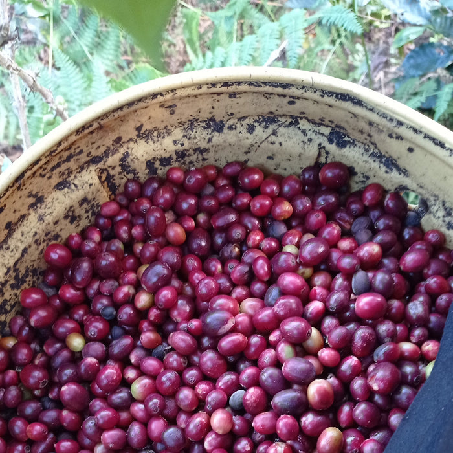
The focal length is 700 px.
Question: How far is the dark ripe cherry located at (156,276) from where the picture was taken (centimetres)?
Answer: Somewhere near 34.2 centimetres.

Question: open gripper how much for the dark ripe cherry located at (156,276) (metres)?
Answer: Around 0.013 metres, I'd say.

